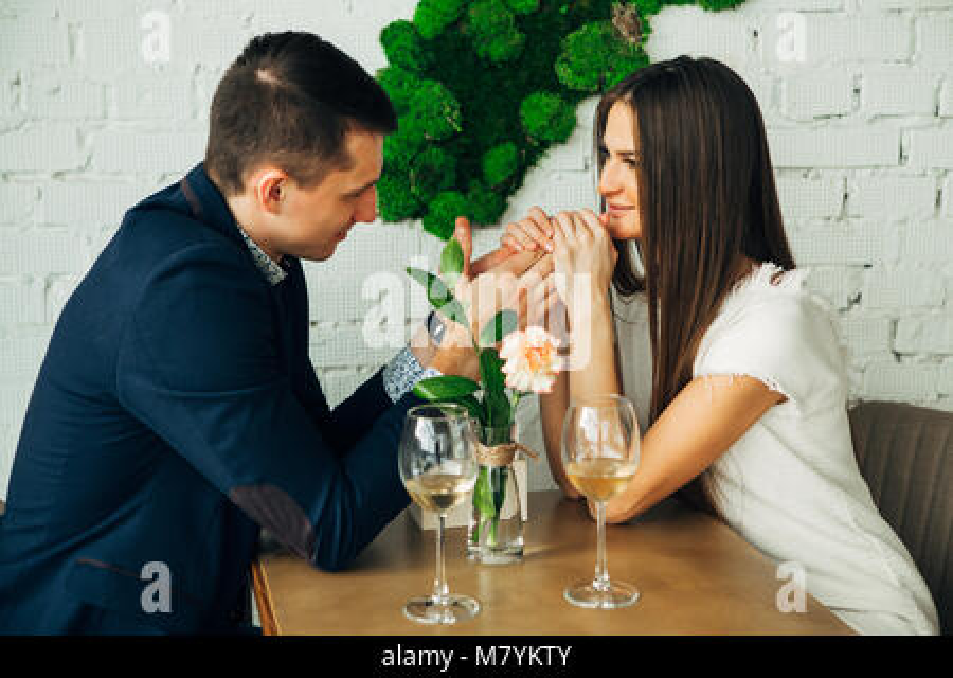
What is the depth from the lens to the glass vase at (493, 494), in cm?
114.0
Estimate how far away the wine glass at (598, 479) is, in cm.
101.7
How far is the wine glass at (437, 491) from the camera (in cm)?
98.3
